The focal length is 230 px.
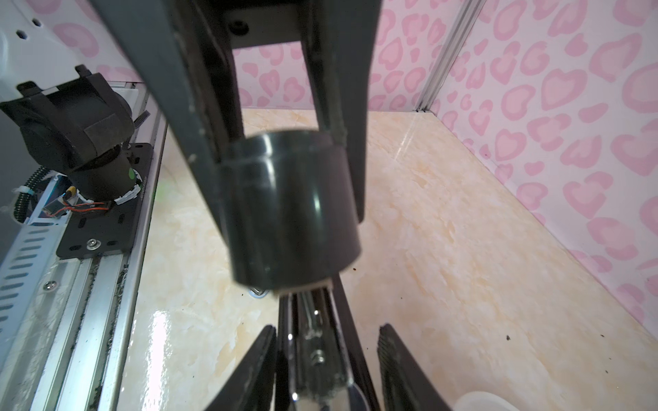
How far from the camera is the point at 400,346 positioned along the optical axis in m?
0.08

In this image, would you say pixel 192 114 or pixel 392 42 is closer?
pixel 192 114

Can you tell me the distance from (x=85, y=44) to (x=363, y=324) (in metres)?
0.69

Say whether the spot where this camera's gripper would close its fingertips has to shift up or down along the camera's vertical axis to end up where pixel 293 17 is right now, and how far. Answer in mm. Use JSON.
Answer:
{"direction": "up", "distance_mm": 118}

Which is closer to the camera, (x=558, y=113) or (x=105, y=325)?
(x=105, y=325)

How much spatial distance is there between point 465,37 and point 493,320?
67.5 centimetres

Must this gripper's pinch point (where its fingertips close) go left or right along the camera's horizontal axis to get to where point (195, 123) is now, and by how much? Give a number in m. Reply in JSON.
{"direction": "left", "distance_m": 0.027}

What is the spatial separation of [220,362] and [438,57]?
2.766 ft

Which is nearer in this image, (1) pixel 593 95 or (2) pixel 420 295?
(2) pixel 420 295

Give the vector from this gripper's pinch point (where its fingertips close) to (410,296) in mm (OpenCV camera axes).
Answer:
(119, 69, 231)

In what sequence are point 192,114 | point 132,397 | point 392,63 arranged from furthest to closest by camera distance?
1. point 392,63
2. point 132,397
3. point 192,114

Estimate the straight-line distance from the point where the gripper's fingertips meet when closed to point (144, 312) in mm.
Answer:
263

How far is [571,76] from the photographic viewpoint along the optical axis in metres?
0.45

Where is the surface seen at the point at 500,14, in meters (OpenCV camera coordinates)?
(0.416, -0.432, 0.553)

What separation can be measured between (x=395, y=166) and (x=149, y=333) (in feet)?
1.57

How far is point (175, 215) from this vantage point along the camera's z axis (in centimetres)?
33.3

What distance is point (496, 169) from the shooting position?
58.9 cm

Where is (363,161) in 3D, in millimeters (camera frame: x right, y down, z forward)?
(10, -11, 61)

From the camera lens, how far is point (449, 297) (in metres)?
0.34

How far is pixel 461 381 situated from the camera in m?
0.27

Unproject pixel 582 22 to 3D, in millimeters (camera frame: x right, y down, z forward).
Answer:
(474, -320, 428)

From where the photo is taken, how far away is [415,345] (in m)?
0.29

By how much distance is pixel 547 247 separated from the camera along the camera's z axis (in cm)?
44.3

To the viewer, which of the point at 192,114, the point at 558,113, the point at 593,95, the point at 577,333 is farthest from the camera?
the point at 558,113

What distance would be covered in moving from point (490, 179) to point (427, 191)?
0.20 m

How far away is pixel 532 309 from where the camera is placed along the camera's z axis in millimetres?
351

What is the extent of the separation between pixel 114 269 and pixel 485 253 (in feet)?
1.78
